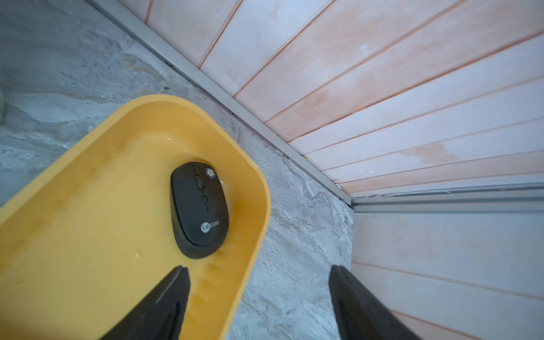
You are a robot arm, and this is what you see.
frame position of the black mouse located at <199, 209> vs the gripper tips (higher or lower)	higher
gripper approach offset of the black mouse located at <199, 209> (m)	0.095
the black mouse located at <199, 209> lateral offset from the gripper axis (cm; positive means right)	-6.6
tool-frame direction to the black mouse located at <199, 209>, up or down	down
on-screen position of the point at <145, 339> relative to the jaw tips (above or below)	below
